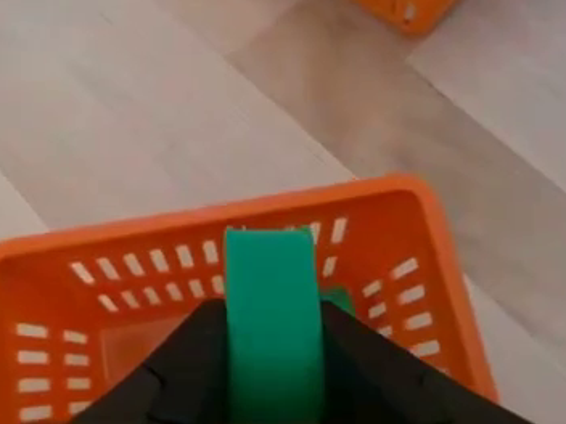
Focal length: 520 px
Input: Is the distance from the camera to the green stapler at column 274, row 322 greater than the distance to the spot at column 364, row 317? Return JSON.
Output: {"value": false}
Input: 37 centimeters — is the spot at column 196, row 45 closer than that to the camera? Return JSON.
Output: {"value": true}
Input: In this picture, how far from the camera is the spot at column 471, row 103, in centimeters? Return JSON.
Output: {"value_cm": 20.4}
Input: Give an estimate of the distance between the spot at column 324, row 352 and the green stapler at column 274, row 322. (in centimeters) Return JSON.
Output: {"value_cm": 1.0}
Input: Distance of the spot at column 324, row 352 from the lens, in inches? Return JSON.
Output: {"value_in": 3.5}
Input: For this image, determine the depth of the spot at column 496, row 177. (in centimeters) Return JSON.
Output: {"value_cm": 19.4}
